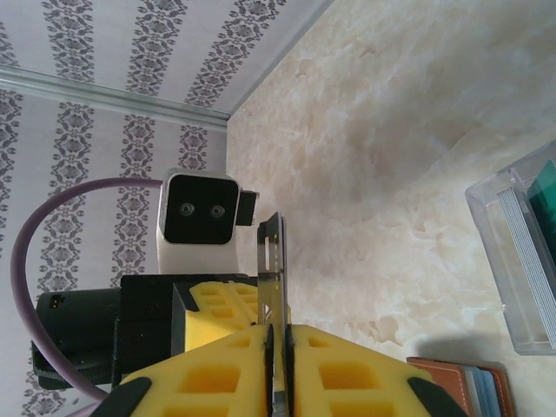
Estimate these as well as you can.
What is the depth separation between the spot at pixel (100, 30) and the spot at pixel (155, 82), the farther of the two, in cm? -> 16.3 cm.
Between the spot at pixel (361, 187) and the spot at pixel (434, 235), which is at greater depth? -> The spot at pixel (361, 187).
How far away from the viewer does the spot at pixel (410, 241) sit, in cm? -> 32.1 cm.
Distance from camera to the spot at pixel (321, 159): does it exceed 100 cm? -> No.
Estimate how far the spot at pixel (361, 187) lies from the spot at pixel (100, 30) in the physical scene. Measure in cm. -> 53.9 cm.
